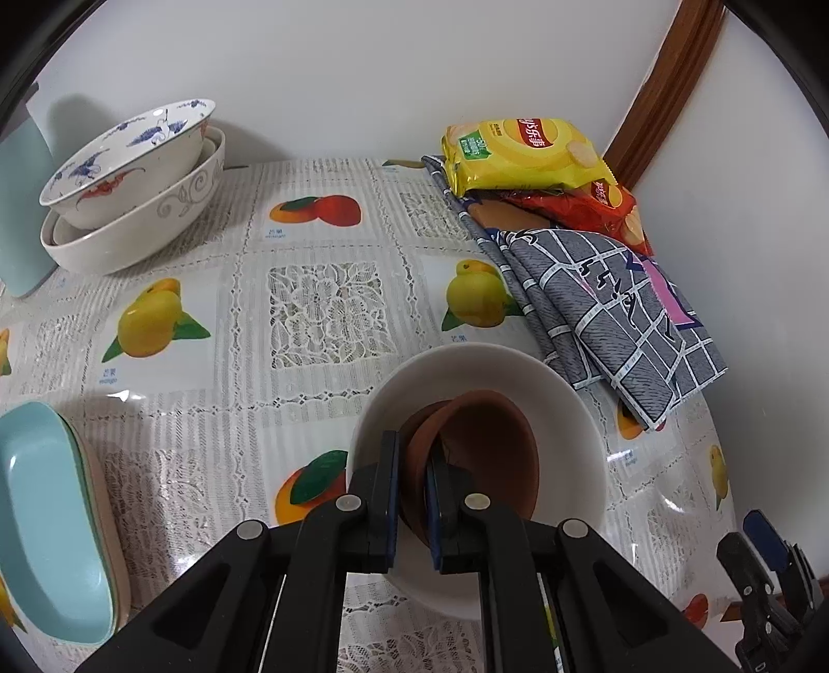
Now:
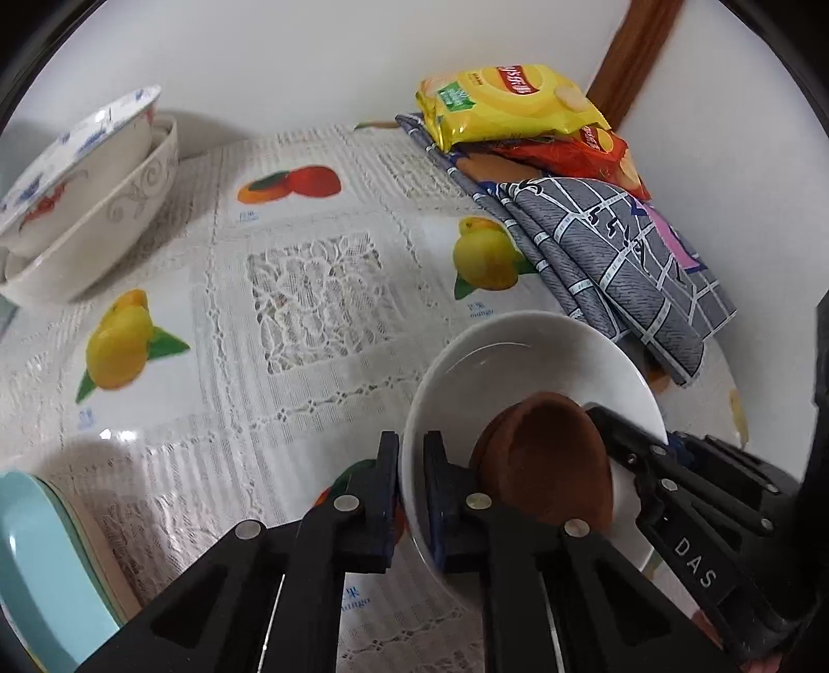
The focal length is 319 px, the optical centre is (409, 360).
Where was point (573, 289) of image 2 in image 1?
[551, 332]
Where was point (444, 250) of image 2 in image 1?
[439, 286]
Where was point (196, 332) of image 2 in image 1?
[217, 323]
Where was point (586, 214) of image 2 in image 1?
[577, 265]
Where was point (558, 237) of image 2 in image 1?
[543, 284]
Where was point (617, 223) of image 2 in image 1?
[608, 276]
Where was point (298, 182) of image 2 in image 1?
[323, 209]
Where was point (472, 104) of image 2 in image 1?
[488, 154]
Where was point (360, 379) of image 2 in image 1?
[347, 384]
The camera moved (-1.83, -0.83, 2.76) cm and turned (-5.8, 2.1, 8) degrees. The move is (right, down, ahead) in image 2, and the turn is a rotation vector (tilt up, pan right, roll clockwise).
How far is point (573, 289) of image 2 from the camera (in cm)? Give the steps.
Same point in image 1: (551, 332)
Lens distortion: too large to triangulate
Estimated depth: about 18.7 cm
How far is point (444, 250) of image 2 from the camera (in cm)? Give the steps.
Same point in image 1: (439, 286)
Lens distortion: small
Without the rotation = (439, 286) rotated by (5.8, -2.1, -8) degrees = (415, 249)
Shift in x = 415 - 444 = -29 px
Pixels from centre = 415 - 409 = 6 px
Depth = (focal length * move right - pixels from centre * move ahead) / shift = (319 * (-1.83) - 6 * 2.76) / (-29) = (-583.77 - 16.56) / (-29) = -600.33 / (-29) = 20.7 cm
